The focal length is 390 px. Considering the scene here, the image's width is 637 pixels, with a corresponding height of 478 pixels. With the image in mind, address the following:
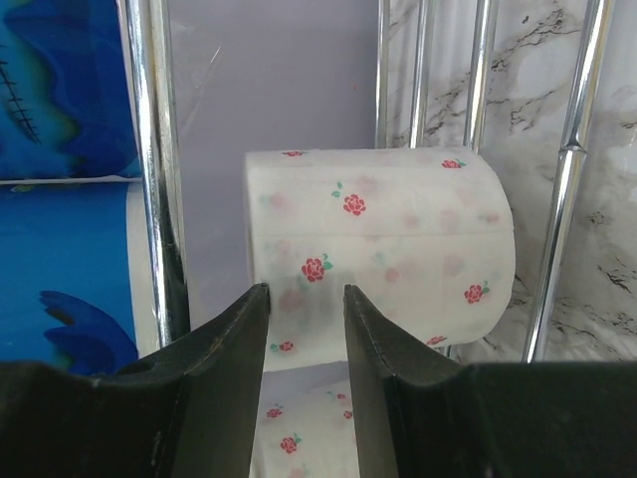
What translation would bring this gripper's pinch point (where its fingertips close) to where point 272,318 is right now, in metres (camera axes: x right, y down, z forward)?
(-0.013, 0.010, 0.003)

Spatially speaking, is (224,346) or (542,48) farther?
(542,48)

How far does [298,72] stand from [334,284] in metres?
0.253

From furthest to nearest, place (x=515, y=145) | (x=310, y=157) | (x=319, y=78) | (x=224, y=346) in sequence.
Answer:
(x=319, y=78)
(x=515, y=145)
(x=310, y=157)
(x=224, y=346)

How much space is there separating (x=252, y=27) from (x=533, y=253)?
27.7 centimetres

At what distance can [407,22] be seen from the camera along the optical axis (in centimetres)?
30.0

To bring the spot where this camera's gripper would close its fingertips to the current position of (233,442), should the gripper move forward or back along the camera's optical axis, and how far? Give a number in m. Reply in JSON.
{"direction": "back", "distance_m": 0.061}

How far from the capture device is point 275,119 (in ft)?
1.125

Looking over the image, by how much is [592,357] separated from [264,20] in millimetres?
332

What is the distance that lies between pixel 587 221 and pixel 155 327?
19.5 cm

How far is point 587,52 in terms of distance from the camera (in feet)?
0.575

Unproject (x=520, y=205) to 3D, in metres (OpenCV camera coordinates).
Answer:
(0.114, -0.022, 0.221)

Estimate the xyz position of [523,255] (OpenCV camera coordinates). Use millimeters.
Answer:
(116, 7, 222)

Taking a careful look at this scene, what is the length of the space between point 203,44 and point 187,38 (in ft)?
0.041

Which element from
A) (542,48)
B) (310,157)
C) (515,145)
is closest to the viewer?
(310,157)

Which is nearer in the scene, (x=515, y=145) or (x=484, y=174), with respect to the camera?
(x=484, y=174)

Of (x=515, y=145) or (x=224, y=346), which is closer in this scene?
(x=224, y=346)

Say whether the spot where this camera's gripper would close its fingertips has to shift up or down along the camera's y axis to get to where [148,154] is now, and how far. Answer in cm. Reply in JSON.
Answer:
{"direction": "up", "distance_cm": 4.1}

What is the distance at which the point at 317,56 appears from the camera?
347 mm

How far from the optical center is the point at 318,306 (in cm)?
15.5

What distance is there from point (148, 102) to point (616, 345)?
0.213 meters

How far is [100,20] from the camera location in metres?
0.100

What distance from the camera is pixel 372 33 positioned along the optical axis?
0.360m

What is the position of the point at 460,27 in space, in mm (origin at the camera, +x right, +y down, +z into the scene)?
(91, -141, 252)

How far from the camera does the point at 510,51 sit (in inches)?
8.61

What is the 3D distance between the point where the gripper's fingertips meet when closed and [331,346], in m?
0.031

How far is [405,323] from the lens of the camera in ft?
0.548
